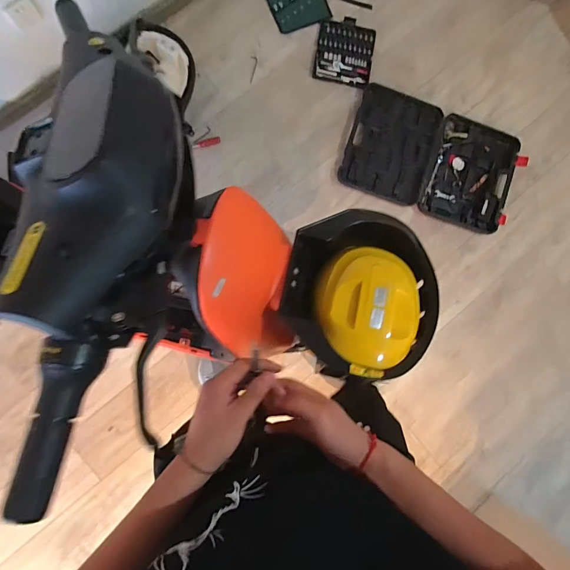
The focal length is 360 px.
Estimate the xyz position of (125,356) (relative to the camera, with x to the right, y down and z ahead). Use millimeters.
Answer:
(-574, 257, 1298)

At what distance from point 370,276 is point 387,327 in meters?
0.090

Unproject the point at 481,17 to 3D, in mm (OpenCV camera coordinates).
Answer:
(754, -1025, 1385)

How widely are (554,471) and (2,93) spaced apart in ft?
8.230

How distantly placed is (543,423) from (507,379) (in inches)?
9.87

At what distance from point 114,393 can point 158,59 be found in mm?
1165

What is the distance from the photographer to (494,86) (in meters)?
1.490

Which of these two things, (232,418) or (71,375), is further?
(232,418)

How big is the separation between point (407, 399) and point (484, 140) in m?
1.051

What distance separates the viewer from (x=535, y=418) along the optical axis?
1502 mm

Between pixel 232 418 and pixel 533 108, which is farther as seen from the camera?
pixel 533 108

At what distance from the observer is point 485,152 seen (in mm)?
1421

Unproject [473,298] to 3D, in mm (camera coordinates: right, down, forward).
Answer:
(755, 55, 1447)

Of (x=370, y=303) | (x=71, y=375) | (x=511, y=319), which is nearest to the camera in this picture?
(x=71, y=375)

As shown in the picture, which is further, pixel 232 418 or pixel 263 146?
pixel 263 146

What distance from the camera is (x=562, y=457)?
1.524 metres

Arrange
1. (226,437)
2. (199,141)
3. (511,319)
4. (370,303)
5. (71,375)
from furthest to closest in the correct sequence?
1. (511,319)
2. (199,141)
3. (370,303)
4. (226,437)
5. (71,375)

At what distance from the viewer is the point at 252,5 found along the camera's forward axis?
54.18 inches

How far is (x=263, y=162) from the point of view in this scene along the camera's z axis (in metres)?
1.356

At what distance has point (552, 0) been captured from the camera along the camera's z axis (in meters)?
1.518

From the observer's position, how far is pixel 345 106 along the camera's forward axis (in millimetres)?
1387

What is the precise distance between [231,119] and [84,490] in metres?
1.416

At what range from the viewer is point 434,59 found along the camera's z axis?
138.7cm
